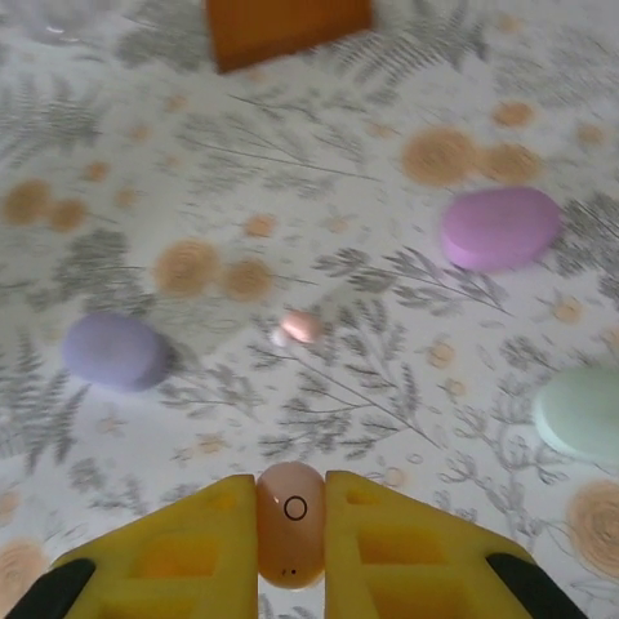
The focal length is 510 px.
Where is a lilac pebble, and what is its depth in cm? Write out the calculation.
Pixel: (114, 351)
Opposite edges: (64, 339), (167, 365)
Size in the image = sqrt((167 - 64)**2 + (365 - 339)**2) = 106 px
True size ~ 6.0 cm
Depth = focal length * true size / size in the image = 510 * 6.0 / 106 = 28.9 cm
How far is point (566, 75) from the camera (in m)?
0.321
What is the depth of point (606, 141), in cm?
29.6
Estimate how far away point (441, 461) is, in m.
0.244
